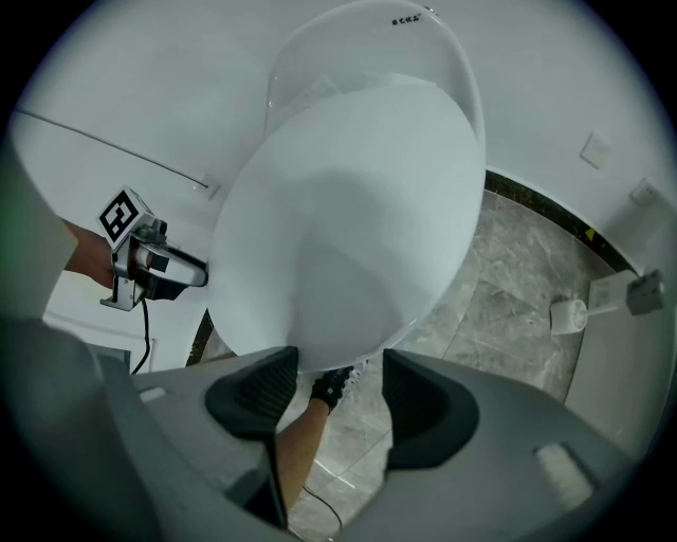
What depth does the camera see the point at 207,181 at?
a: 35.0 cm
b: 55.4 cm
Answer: b
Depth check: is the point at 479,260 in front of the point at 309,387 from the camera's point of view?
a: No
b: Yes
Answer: b
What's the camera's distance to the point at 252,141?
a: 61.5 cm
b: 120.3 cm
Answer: a
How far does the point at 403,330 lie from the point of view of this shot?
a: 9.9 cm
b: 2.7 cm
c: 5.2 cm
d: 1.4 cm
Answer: a
